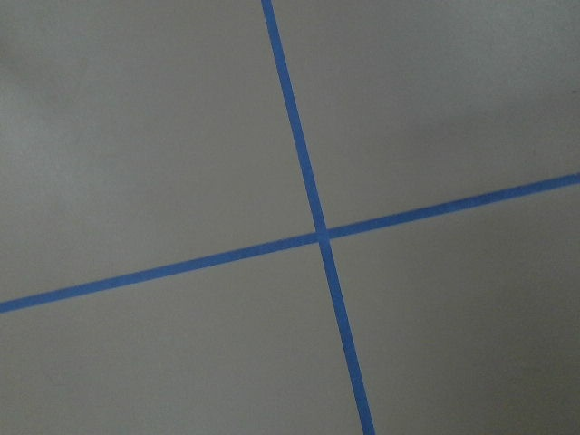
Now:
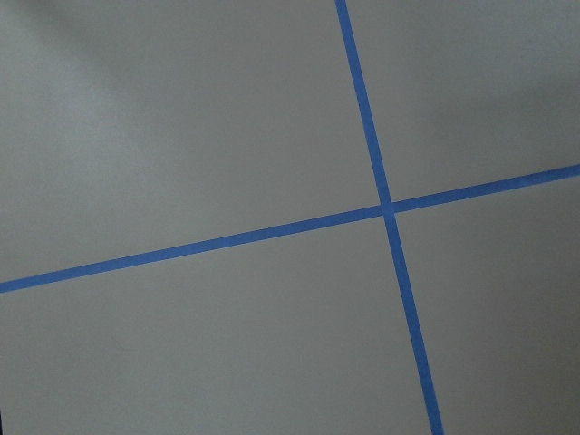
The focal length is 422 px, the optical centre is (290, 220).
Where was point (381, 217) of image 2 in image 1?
[317, 244]
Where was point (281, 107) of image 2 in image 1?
[216, 136]
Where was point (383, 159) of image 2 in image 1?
[317, 186]
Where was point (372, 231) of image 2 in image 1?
[307, 257]
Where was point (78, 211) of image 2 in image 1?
[10, 244]
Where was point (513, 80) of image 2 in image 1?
[439, 108]
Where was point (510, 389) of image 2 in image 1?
[444, 411]
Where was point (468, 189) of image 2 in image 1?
[398, 215]
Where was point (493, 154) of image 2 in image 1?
[422, 180]
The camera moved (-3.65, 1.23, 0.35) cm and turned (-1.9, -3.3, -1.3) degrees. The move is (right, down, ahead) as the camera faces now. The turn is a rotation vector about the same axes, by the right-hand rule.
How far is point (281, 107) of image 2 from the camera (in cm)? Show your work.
In image 1: (216, 136)
Lens distortion: small
Corrected for the turn = (216, 136) rotated by (1.9, 3.3, 1.3) degrees = (242, 121)
Shift in x = 242 - 281 = -39 px
Pixels from centre = 242 - 290 = -48 px
Depth = (focal length × move right - pixels from centre × move ahead) / shift = (422 × (-3.65) - (-48) × 0.35) / (-39) = (-1540.3 - (-16.8)) / (-39) = -1523.5 / (-39) = 39.1 cm
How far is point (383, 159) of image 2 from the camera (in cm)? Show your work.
In image 1: (317, 186)
Lens distortion: small
Corrected for the turn = (317, 186) rotated by (1.9, 3.3, 1.3) degrees = (343, 173)
Shift in x = 343 - 383 = -40 px
Pixels from centre = 343 - 290 = 53 px
Depth = (focal length × move right - pixels from centre × move ahead) / shift = (422 × (-3.65) - 53 × 0.35) / (-40) = (-1540.3 - 18.55) / (-40) = -1558.85 / (-40) = 39.0 cm
